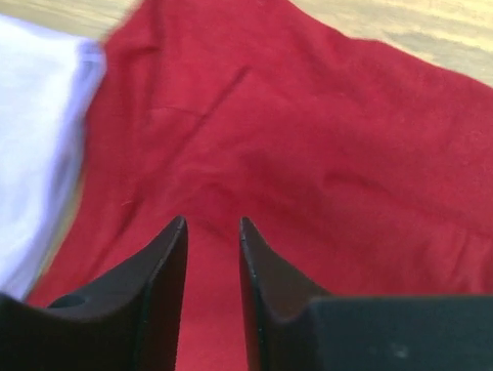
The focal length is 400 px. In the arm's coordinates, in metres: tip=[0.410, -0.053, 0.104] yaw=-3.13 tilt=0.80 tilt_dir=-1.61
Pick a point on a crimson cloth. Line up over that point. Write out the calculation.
Crimson cloth: at (396, 176)
Spot straight below the gripper: (209, 198)
Offset right in the picture ≈ 0.107 m
Offset up in the picture ≈ 0.012 m
Picture right, in the arm's axes = (cos(yaw), sin(yaw)) = (cos(-3.13), sin(-3.13)) = (-1.000, -0.012)
Picture up, in the arm's axes = (-sin(yaw), cos(yaw)) = (0.012, -1.000)
Move = offset right · picture right + offset up · picture up = 0.107 · (-1.000, -0.012) + 0.012 · (0.012, -1.000) = (-0.107, -0.013) m
New position = tip + move = (0.410, -0.053) + (-0.107, -0.013) = (0.303, -0.066) m
Distance to move = √((-0.107)² + (-0.013)²) = 0.108 m
Already lined up (within 0.02 m)? 0.108 ≥ 0.02, so no
